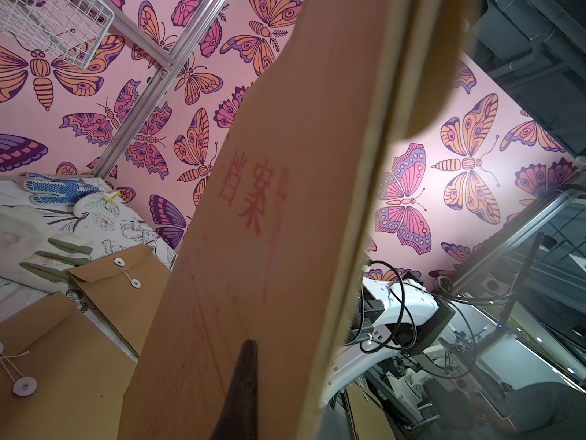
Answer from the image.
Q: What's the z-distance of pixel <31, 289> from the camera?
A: 361 millimeters.
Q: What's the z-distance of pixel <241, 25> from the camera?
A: 691 millimeters.
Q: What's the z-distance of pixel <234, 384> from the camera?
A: 70 millimeters.
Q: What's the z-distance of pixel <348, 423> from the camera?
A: 837 millimeters.
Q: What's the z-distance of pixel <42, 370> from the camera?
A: 306 millimeters.
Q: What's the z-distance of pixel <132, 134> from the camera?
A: 730 millimeters.
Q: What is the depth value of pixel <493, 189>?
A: 760 millimeters.
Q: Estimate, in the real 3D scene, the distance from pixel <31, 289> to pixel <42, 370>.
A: 137 millimeters.
